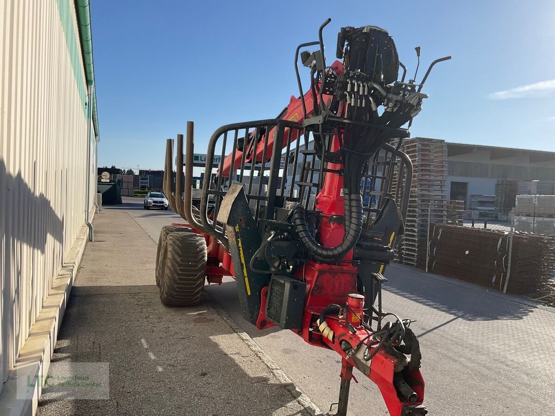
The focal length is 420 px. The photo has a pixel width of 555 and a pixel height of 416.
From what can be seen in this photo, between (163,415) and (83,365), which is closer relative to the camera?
(163,415)

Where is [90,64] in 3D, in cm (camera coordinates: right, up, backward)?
(-507, 388, -1139)

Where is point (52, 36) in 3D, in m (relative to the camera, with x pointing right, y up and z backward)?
(-2.73, 2.09, -5.10)

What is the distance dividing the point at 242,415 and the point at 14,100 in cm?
298

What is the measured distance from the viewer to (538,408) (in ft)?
13.2

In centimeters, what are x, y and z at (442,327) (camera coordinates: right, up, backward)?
(252, -182, -642)

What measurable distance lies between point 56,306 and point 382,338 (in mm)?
3724

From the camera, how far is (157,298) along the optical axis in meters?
6.68

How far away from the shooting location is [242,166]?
15.7 ft

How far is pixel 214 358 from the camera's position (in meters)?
4.46

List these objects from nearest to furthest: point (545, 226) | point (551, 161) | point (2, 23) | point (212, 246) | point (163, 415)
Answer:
point (2, 23) → point (163, 415) → point (212, 246) → point (545, 226) → point (551, 161)

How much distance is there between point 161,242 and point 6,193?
4537 millimetres

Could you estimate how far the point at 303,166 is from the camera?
4.51 meters

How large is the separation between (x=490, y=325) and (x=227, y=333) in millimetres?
4314

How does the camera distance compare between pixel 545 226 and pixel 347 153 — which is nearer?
pixel 347 153

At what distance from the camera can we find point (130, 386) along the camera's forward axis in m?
3.76

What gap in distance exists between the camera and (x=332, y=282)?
3918 mm

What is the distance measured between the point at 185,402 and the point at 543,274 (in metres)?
8.56

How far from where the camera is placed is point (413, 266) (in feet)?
40.3

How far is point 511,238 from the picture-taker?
916cm

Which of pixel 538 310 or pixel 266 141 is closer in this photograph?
pixel 266 141

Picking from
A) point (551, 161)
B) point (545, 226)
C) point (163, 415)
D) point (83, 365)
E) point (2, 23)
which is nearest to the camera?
point (2, 23)

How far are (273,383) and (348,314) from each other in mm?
1120
